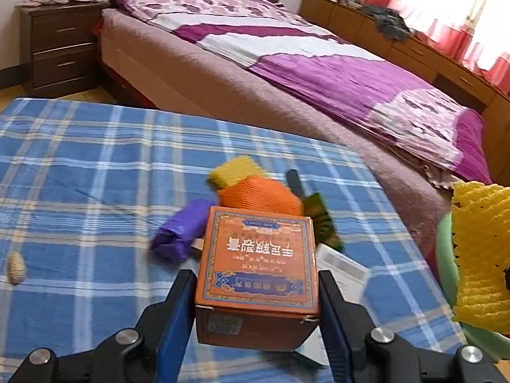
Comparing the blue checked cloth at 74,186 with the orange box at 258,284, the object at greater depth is the blue checked cloth.
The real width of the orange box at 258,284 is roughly 1.7 in.
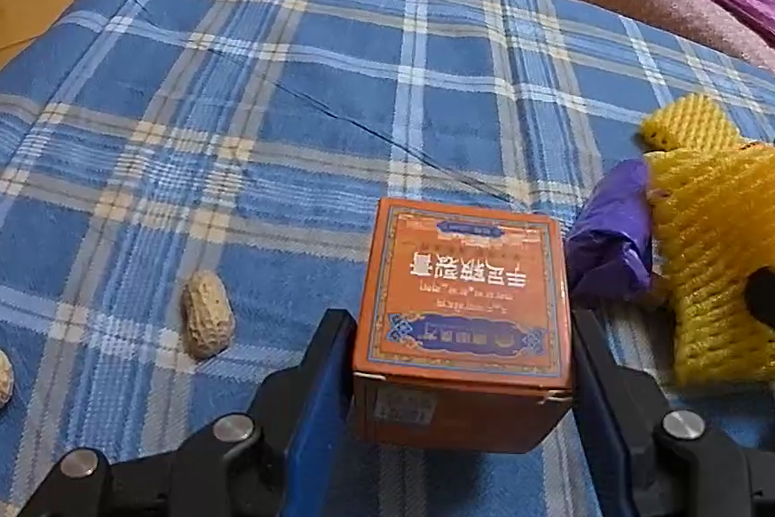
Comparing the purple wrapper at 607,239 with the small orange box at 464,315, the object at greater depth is the purple wrapper.
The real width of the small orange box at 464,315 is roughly 1.7 in.
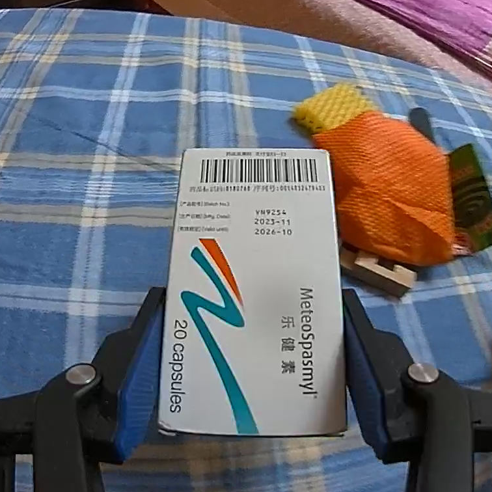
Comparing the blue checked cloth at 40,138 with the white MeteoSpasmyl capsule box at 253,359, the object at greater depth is the blue checked cloth.
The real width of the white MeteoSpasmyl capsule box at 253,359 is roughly 1.9 in.
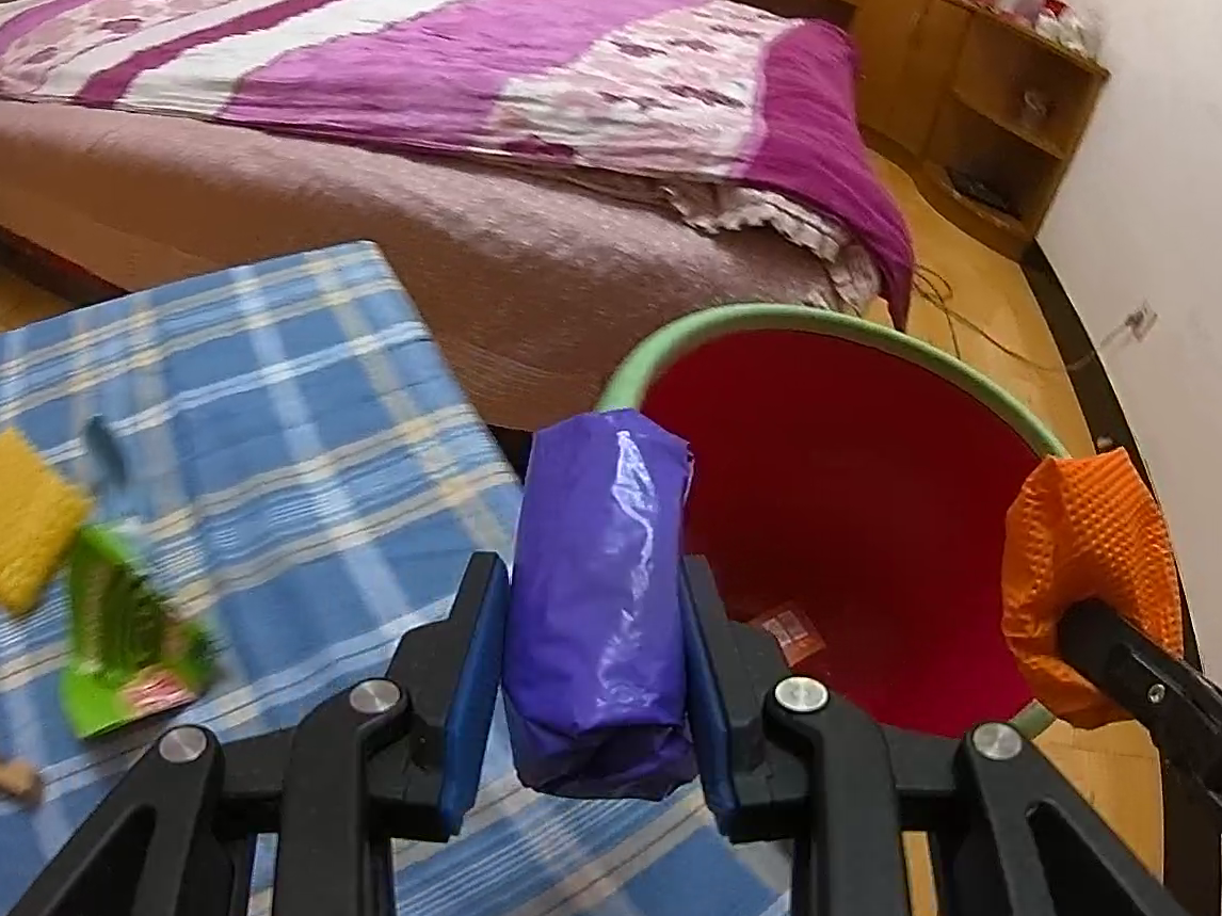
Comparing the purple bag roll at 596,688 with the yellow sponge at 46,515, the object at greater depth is the yellow sponge.
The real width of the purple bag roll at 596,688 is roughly 1.1 in.
